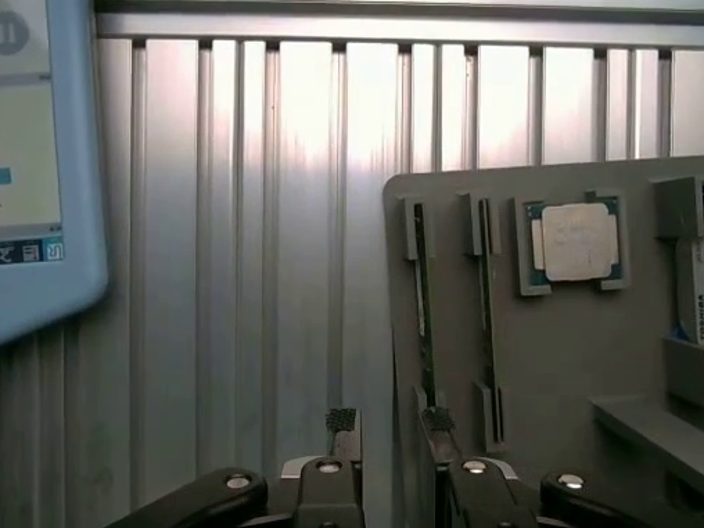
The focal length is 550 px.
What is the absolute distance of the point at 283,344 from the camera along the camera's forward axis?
326 mm

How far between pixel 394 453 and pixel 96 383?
7.15 inches

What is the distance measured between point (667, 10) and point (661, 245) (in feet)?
0.474

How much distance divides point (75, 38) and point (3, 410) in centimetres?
22.0

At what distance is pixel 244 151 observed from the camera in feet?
1.059

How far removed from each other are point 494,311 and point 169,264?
0.193 metres

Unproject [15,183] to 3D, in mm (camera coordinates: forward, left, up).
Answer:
(290, 180, 43)

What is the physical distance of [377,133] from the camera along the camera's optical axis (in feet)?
1.061

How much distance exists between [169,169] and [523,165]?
0.690 feet

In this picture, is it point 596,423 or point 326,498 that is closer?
point 326,498

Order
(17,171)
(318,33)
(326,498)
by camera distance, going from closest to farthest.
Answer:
(326,498) < (17,171) < (318,33)

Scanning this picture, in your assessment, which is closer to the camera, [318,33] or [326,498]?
[326,498]

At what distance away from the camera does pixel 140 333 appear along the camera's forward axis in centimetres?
32.4

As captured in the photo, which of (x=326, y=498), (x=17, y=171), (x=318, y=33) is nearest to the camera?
(x=326, y=498)

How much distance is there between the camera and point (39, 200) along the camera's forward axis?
0.950 ft

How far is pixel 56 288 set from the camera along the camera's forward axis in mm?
290

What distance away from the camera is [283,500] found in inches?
3.99

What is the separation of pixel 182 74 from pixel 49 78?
0.071 metres

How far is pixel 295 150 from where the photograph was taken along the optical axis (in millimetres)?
323

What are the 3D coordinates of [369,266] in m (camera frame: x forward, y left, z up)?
(0.325, -0.010, -0.001)

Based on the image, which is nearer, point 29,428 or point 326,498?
point 326,498

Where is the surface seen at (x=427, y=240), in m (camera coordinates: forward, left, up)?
(0.297, -0.041, 0.013)

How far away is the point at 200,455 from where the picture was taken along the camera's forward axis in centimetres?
32.7
